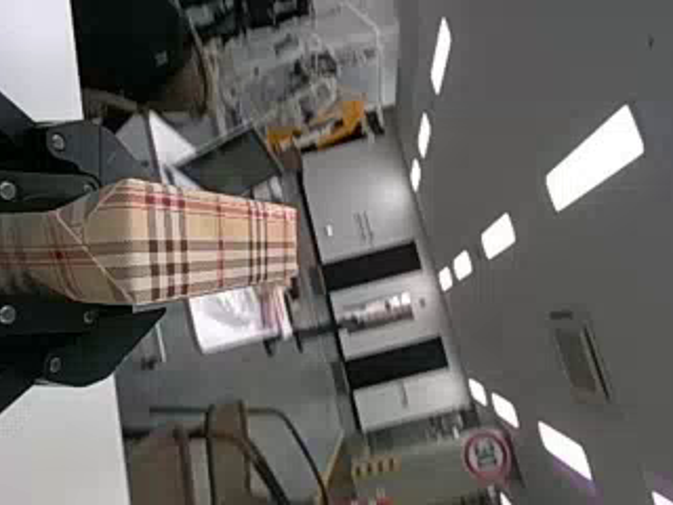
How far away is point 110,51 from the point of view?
126.0cm

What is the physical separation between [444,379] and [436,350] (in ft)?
2.176

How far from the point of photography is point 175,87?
142.2 cm

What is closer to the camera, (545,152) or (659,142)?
(659,142)

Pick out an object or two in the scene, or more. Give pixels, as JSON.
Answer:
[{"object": "plaid box", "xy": [213, 249]}]

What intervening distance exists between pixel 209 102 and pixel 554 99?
265.8cm

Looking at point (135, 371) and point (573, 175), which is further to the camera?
point (573, 175)

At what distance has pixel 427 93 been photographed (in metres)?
6.787

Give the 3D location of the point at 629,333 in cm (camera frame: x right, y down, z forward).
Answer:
(195.9, 54.2, 297.4)

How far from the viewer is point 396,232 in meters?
9.510

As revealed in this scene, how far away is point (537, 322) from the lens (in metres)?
4.685

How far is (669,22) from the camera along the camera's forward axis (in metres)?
1.990

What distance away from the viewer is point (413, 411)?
9.851 metres

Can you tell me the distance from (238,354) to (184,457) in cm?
246.0

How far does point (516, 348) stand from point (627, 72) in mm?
3987

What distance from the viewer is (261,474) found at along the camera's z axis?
1453 mm

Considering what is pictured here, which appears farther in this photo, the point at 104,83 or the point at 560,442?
the point at 560,442

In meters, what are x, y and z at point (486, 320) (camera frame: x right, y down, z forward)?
(2.253, 1.026, 6.774)
